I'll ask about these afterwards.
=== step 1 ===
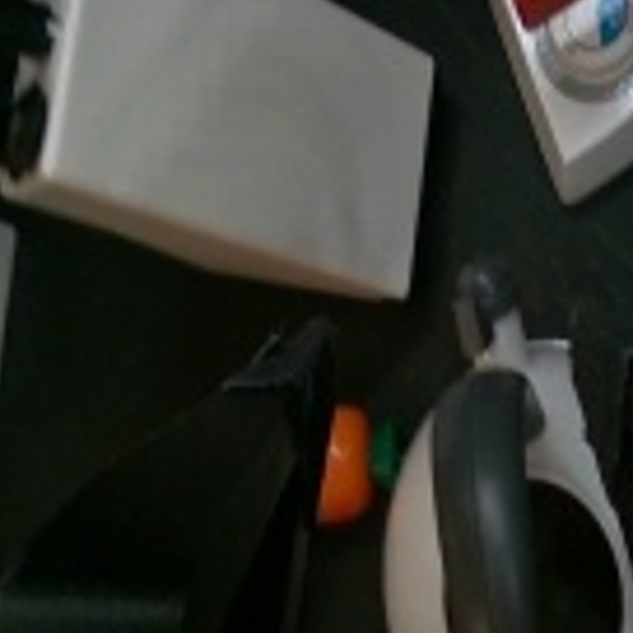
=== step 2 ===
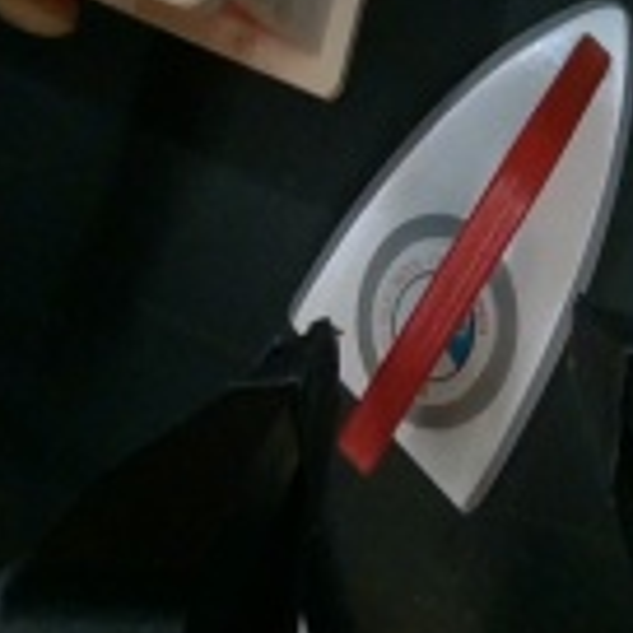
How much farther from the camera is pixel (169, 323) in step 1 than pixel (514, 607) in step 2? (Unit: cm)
11.9
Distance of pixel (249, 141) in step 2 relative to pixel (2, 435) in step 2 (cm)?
12.0
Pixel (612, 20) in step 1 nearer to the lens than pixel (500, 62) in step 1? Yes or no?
Yes
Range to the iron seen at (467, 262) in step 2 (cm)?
16.6
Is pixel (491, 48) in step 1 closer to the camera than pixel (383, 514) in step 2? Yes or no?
No
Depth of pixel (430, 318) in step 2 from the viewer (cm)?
16.9
